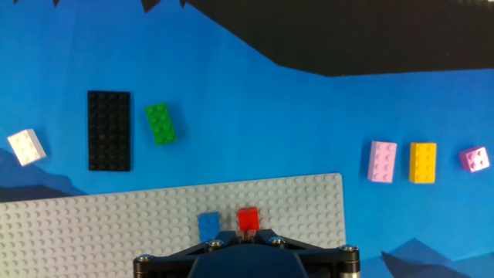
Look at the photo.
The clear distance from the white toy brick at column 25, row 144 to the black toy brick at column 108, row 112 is 3.5cm.
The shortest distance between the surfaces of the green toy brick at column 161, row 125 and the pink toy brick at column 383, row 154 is 15.6cm.
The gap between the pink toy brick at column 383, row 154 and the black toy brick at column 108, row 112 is 19.2cm.
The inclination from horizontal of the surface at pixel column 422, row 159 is 5 degrees.
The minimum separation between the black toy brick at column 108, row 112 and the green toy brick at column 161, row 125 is 1.5cm.
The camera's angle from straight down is 5 degrees.
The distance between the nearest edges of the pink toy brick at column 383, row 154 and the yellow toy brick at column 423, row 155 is 1.4cm.
